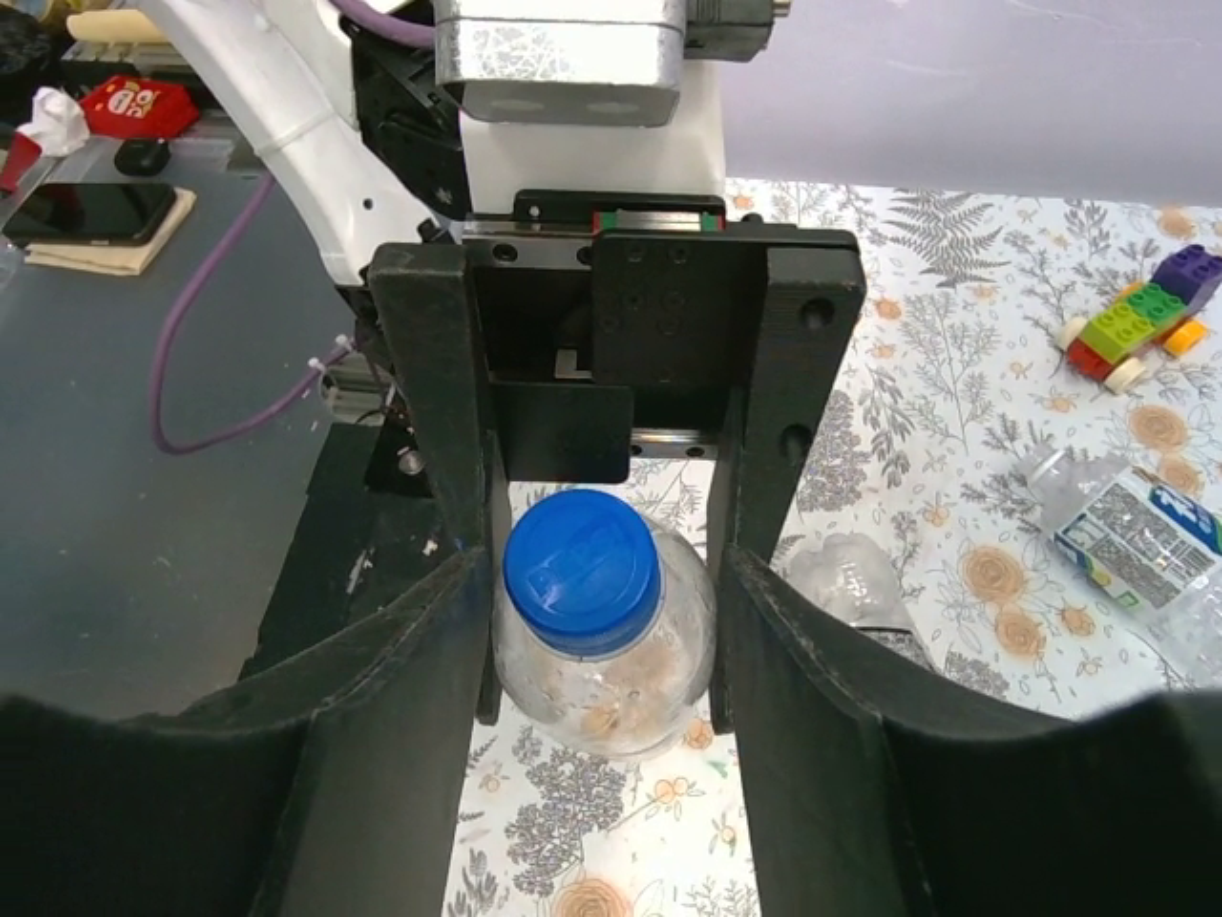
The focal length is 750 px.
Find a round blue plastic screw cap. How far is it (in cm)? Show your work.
Position in the image: (583, 574)
Opposite edges: (548, 500), (621, 647)
Span in pixels = sqrt((621 - 548)^2 + (647 - 500)^2) = 164 px
Physical span: about 3.1 cm
Depth = focal length * physical span / span in pixels = 750 * 3.1 / 164 = 14.2 cm
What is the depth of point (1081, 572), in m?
0.487
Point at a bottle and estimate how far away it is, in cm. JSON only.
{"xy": [604, 616], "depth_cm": 13.5}
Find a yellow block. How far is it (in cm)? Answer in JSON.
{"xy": [1190, 333], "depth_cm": 55.0}
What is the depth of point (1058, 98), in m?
0.645
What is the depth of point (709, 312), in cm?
18.3
